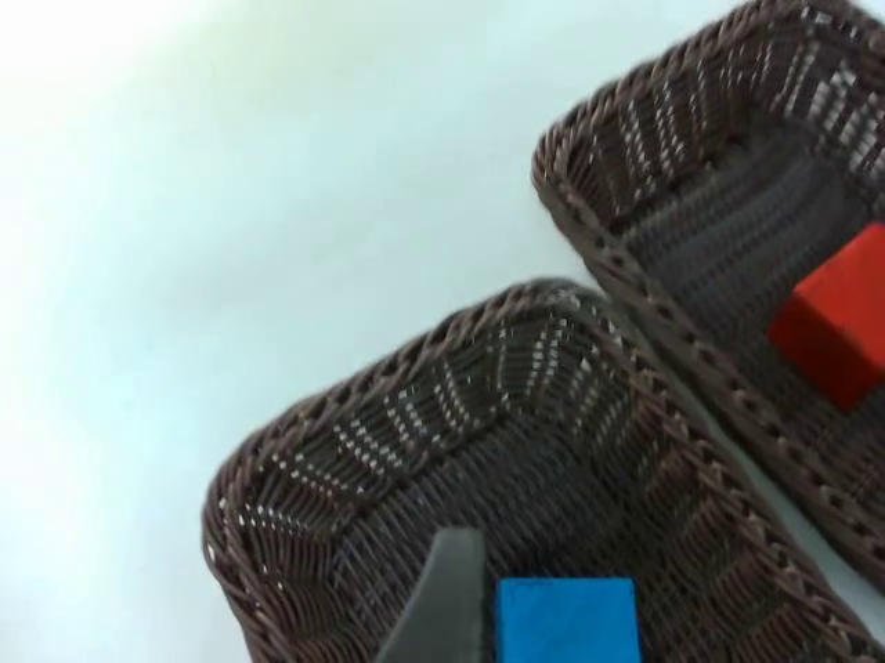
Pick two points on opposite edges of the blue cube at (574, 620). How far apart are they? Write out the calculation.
Actual size ≈ 5.1 cm
Endpoints: (497, 620), (636, 620)
Apparent size = 636 − 497 = 139 px
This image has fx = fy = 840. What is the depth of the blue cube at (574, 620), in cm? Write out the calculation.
Depth = focal length × actual size ÷ apparent size = 840 × 5.1 ÷ 139 = 30.8 cm
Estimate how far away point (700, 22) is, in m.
0.494
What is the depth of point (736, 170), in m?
0.437
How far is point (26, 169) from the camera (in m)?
0.464
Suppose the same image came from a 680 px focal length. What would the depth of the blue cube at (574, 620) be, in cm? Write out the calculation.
Depth = focal length × actual size ÷ apparent size = 680 × 5.1 ÷ 139 = 24.9 cm
